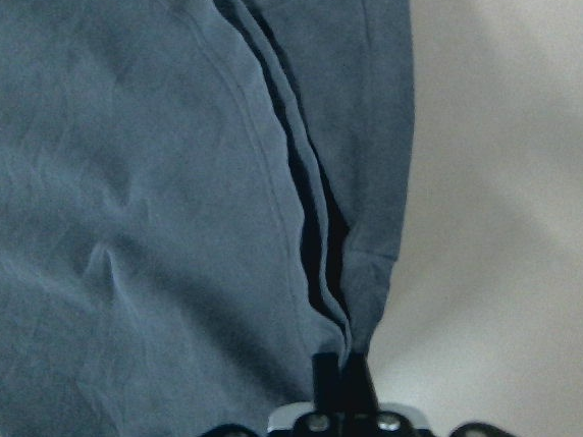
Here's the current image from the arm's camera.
Work out how far the spot at pixel [459, 293] is from the spot at pixel [317, 294]. In cm, please. Reply in plain English.
=> That's roughly 8.1 cm.
Guess how far the spot at pixel [536, 236] is from the lens. In cm, please. Reply in plain English.
=> Close to 20.0 cm.
So how far away from us is the spot at pixel [269, 291] in this picture (cm)? Reply in plain English.
=> The depth is 18.8 cm.
Tell me the distance from the camera to the spot at pixel [161, 108]. In cm, please. Reply in plain English.
=> Roughly 20.6 cm from the viewpoint.
